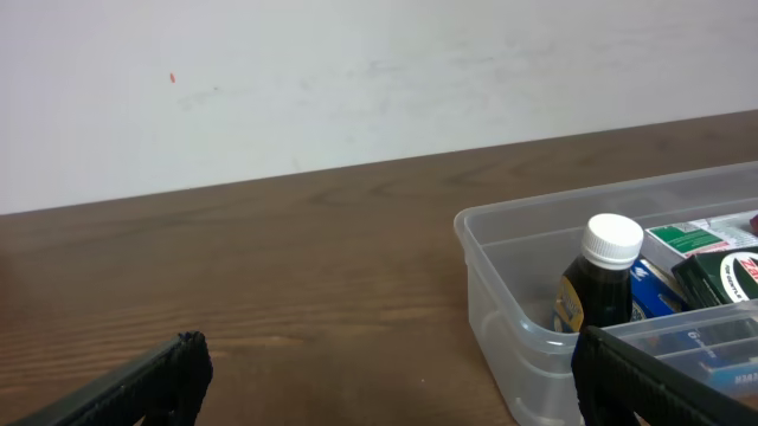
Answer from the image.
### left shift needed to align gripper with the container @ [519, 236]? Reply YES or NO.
NO.

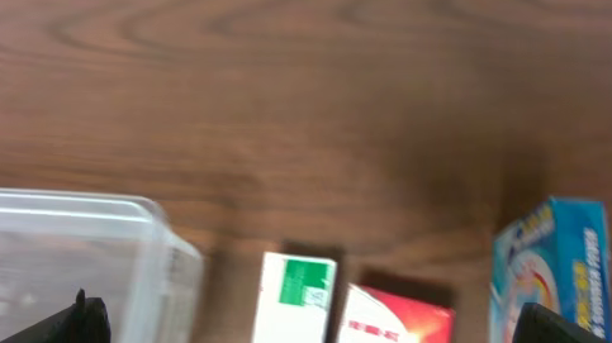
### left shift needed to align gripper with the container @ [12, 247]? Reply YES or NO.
YES.

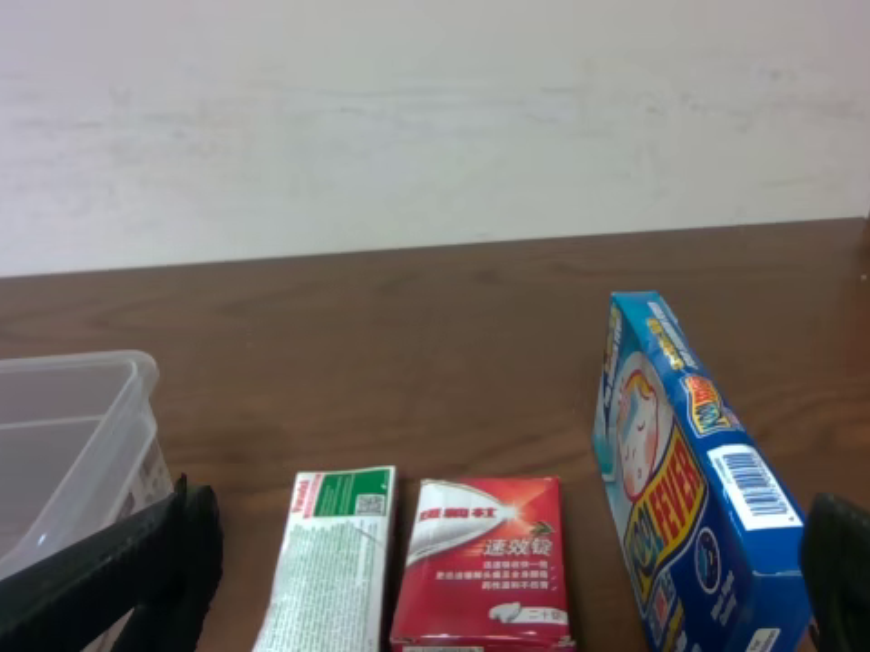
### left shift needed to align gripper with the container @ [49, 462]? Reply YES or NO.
YES.

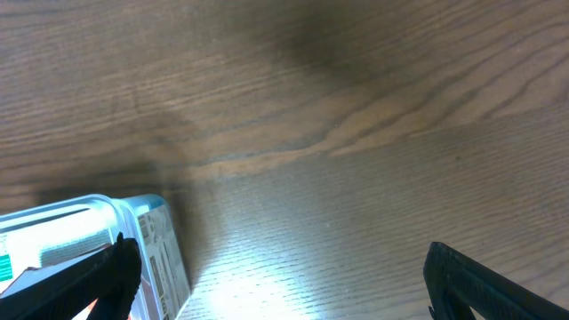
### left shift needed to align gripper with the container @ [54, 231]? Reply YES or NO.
YES.

